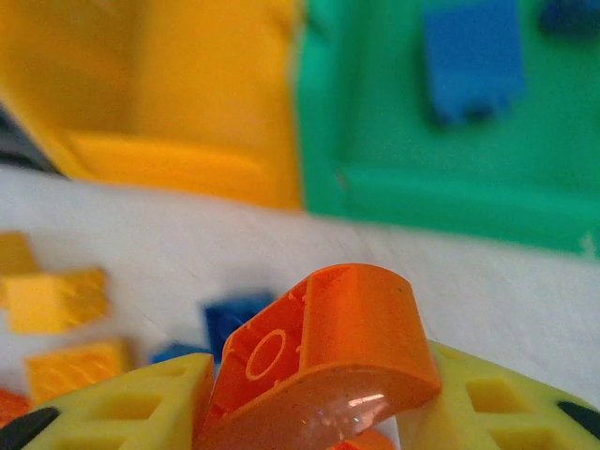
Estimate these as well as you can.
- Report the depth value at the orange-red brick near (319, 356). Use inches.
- 2.5 inches.
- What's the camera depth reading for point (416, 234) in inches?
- 6.9 inches.
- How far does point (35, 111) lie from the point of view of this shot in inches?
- 5.8 inches.
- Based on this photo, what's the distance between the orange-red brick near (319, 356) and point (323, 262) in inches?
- 5.0 inches.
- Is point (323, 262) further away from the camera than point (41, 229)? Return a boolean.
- False
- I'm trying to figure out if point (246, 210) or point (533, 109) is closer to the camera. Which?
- Point (533, 109).
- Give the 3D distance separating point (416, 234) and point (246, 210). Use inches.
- 3.4 inches.
